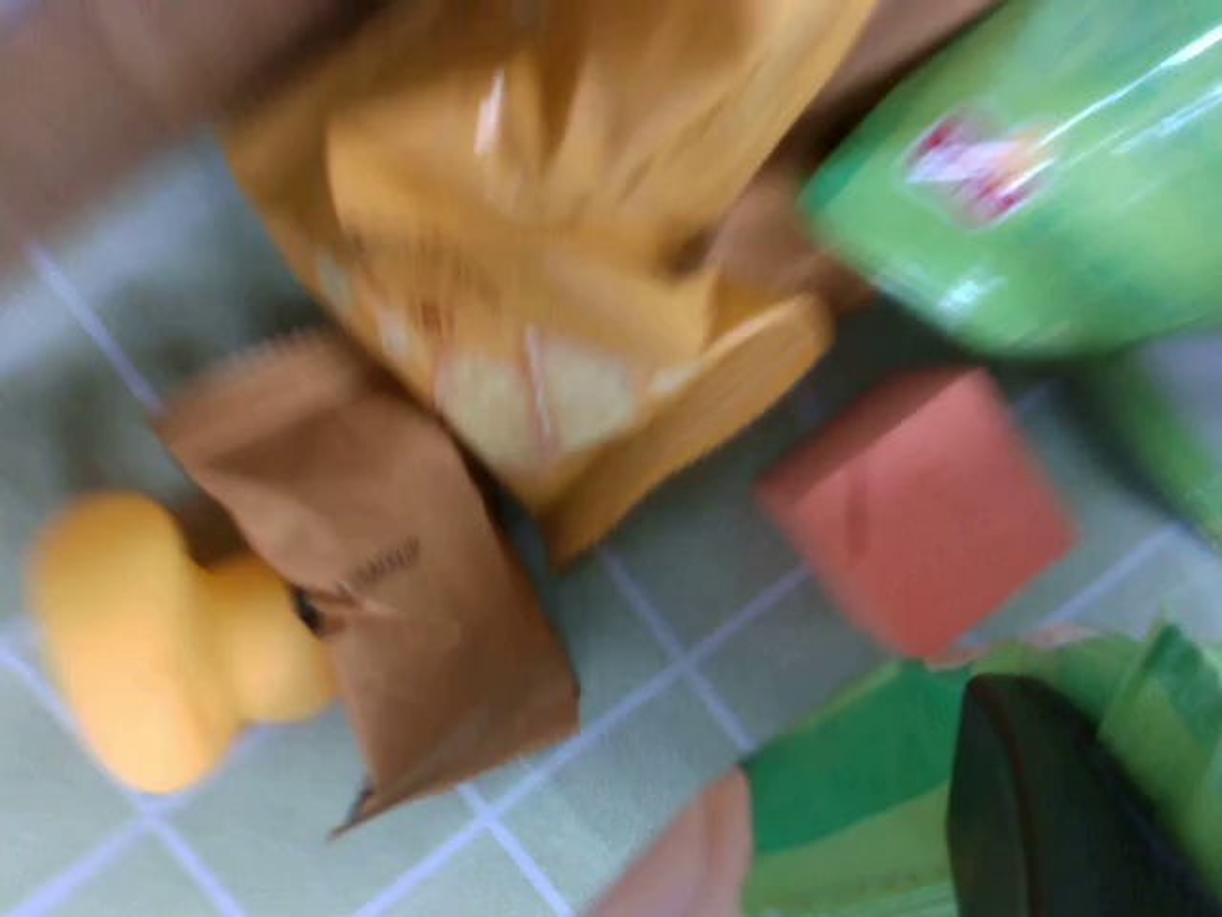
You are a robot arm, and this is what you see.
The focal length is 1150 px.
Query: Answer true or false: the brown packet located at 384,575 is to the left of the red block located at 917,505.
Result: true
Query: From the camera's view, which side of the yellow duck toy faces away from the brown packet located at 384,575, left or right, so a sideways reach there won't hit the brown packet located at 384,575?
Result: left
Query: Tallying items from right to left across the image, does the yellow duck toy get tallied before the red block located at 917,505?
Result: no
